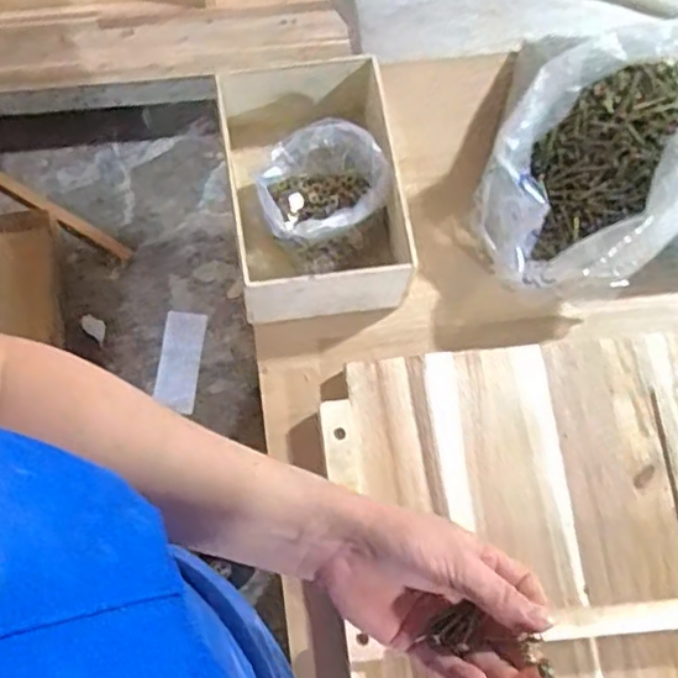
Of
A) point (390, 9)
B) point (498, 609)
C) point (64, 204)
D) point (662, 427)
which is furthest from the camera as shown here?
point (64, 204)

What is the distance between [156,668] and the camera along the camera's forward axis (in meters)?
0.223

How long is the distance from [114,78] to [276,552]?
1302 mm

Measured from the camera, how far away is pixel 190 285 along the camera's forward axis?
1473mm

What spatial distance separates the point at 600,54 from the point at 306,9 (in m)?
0.964

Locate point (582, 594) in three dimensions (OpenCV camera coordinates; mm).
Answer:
(180, 194, 537)

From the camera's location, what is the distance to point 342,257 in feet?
2.050

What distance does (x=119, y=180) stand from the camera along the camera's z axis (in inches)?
60.70

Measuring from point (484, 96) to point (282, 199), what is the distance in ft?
0.715

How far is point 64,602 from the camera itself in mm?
196

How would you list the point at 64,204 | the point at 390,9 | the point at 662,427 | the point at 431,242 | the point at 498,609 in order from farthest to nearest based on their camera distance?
the point at 64,204 → the point at 390,9 → the point at 431,242 → the point at 662,427 → the point at 498,609

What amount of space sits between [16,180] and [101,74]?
0.280 meters

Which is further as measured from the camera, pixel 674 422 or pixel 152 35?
pixel 152 35

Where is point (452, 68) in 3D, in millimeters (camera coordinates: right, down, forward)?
(99, -241, 729)

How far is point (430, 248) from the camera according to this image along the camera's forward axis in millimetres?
651

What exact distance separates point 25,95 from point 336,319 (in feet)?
3.594

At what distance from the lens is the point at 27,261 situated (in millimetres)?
1372

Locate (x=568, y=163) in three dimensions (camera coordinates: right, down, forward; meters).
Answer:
(0.188, -0.140, 0.661)

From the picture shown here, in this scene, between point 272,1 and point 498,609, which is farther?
point 272,1

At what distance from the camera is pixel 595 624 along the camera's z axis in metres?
0.494

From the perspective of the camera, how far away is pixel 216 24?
1.440m

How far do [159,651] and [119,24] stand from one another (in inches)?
55.27

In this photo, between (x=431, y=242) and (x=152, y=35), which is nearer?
(x=431, y=242)
